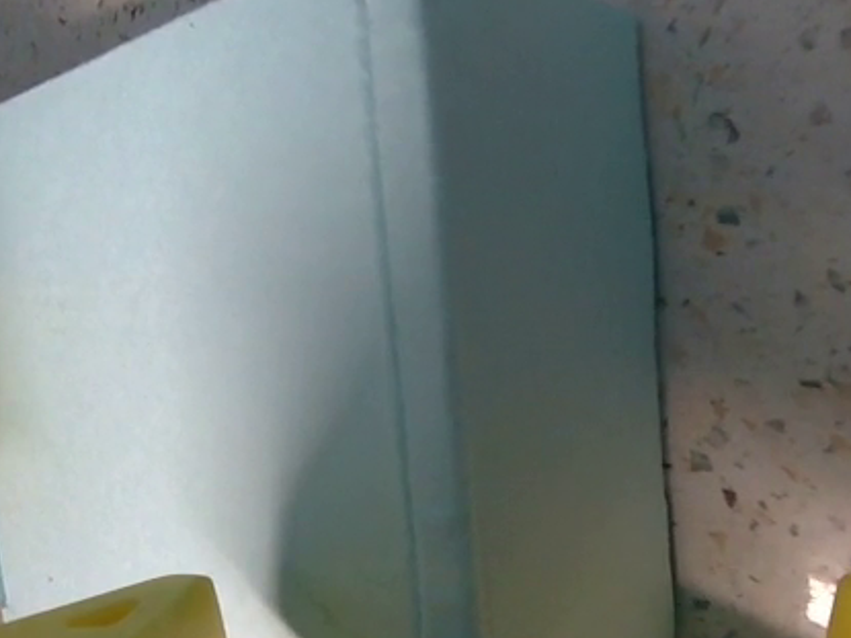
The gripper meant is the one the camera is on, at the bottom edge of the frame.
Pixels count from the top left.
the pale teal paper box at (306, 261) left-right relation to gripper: left
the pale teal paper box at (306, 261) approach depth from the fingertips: 1.3 centimeters
